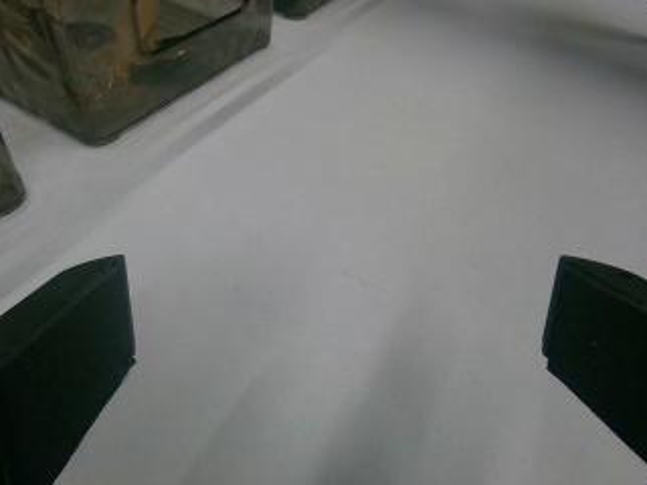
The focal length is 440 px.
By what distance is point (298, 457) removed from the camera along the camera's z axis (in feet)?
0.402

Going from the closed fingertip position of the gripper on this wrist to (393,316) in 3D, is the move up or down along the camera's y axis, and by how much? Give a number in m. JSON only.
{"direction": "down", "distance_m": 0.020}

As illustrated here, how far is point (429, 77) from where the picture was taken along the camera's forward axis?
0.287 metres

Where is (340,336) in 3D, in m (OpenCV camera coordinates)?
(0.006, 0.032, 0.151)

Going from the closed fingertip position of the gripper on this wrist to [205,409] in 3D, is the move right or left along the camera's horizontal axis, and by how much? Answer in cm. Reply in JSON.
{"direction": "left", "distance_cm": 3.8}

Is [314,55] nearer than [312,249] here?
No

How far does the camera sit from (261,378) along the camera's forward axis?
0.136 meters

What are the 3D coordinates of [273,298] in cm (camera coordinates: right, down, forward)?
(-1.8, 2.0, 15.7)

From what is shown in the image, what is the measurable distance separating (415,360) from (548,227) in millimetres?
103

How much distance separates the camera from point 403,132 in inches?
9.44

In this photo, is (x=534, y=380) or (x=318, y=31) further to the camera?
(x=318, y=31)

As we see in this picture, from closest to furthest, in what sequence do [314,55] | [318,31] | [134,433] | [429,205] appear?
[134,433], [429,205], [314,55], [318,31]

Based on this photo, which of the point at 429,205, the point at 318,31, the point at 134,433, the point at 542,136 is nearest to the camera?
the point at 134,433

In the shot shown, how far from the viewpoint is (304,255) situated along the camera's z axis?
17.2cm

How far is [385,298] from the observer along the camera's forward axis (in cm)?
16.5

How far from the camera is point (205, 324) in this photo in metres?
0.145

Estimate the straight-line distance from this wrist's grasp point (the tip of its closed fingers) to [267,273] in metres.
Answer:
0.056

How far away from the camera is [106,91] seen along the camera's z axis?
18.4 cm

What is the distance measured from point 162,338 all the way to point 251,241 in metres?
0.052

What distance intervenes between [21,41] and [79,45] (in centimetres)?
3.2

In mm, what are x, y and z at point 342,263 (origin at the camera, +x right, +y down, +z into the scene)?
(7, 8, 172)

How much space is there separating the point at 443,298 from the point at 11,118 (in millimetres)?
214

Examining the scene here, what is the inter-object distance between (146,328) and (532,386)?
0.130 m

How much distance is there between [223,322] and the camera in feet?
0.482

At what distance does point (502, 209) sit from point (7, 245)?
208mm

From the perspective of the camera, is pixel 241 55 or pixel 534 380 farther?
pixel 241 55

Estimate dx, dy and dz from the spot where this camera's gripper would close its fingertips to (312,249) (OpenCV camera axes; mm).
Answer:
(-8, -4, 62)
